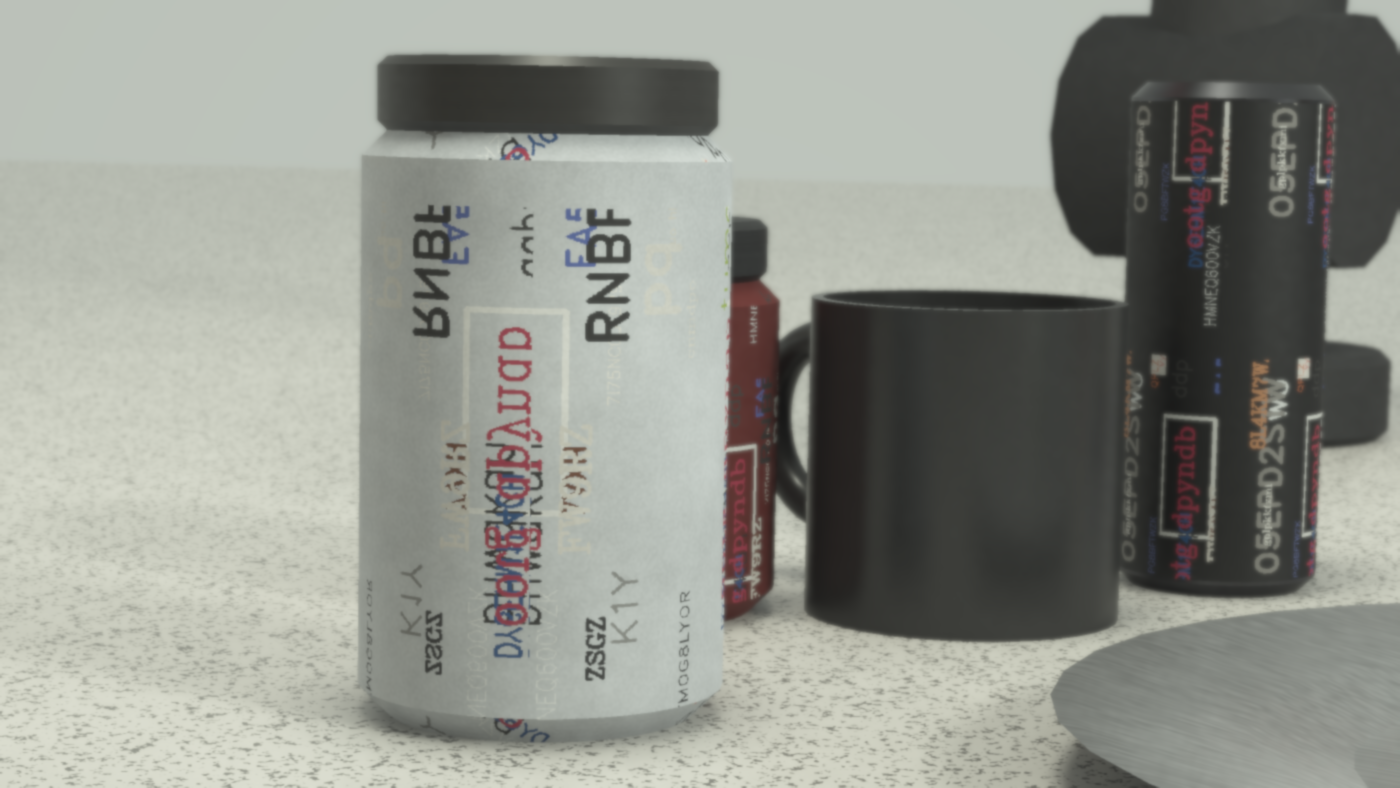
Estimate the distance from the camera to the can at (x=1225, y=336). Answer: About 70.3 cm.
Please report the distance between the lens and the mug at (x=958, y=462). Answer: Somewhere near 64.3 cm.
what is distance of point (x=1344, y=294) to the camera Answer: Point (x=1344, y=294) sits about 203.2 cm away.
please estimate depth for the jar at (x=543, y=395) Answer: That's 52.2 cm.
From the camera's point of view, is point (x=76, y=270) or point (x=363, y=604) farther away? Answer: Point (x=76, y=270) is deeper.
How far back from the lens is point (x=745, y=240)? Answer: It's roughly 65.7 cm from the lens.
